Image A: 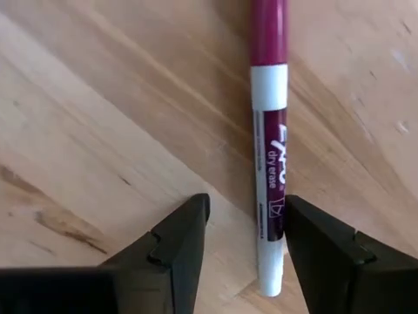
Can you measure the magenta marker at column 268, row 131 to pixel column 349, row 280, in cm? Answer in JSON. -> {"value_cm": 4.3}
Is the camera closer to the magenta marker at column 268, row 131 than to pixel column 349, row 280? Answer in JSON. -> {"value": false}
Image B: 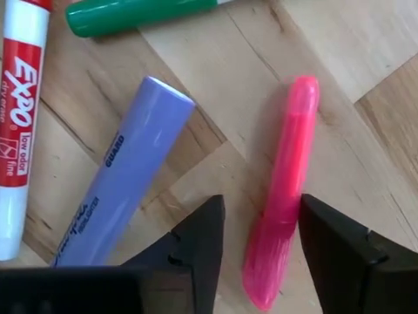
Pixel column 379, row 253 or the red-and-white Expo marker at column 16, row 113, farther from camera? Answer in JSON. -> {"value": "red-and-white Expo marker at column 16, row 113"}
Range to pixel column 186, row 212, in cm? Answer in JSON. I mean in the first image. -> {"value_cm": 8.9}
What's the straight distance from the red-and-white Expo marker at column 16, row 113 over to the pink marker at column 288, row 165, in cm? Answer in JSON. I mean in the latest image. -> {"value_cm": 9.2}
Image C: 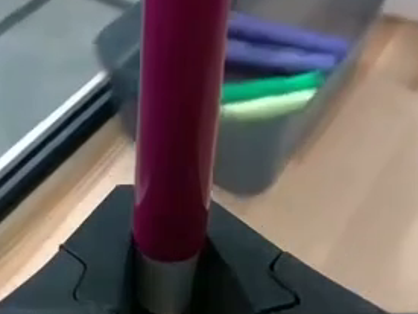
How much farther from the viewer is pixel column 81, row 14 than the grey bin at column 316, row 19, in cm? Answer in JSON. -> {"value_cm": 152.8}
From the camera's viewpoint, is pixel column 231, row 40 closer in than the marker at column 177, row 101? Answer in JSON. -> {"value": false}
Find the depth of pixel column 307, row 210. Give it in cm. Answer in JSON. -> {"value_cm": 33.7}
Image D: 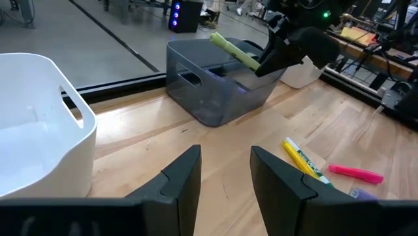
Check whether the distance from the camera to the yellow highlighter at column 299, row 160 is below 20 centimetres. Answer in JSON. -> {"value": false}
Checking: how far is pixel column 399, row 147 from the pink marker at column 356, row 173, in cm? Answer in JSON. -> {"value_cm": 21.0}
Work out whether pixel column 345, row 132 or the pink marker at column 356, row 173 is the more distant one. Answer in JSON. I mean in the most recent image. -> {"value": "pixel column 345, row 132"}
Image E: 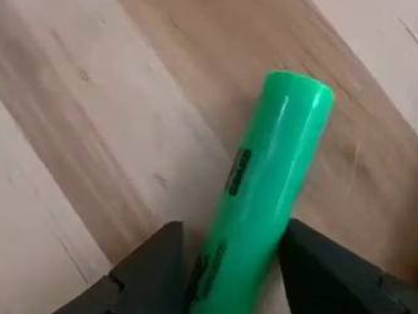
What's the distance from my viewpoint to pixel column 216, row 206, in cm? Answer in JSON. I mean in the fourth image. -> {"value_cm": 22.4}
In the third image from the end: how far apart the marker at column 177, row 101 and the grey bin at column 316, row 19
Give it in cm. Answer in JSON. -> {"value_cm": 38.8}
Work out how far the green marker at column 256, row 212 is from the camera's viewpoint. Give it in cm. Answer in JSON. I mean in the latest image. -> {"value_cm": 8.6}
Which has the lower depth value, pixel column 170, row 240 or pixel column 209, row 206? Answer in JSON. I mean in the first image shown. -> {"value": "pixel column 170, row 240"}
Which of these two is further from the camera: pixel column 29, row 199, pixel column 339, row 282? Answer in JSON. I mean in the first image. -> {"value": "pixel column 29, row 199"}
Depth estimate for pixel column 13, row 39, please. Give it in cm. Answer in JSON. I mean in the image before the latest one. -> {"value_cm": 209.3}
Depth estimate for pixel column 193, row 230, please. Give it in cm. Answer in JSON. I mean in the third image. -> {"value_cm": 7.8}
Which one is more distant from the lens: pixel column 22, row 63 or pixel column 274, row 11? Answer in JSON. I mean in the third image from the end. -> {"value": "pixel column 22, row 63"}
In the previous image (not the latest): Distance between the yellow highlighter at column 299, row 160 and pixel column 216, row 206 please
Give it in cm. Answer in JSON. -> {"value_cm": 15.1}
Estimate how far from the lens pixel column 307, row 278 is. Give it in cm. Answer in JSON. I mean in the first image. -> {"value_cm": 8.3}
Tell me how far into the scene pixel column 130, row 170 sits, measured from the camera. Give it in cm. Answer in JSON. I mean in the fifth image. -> {"value_cm": 10.3}
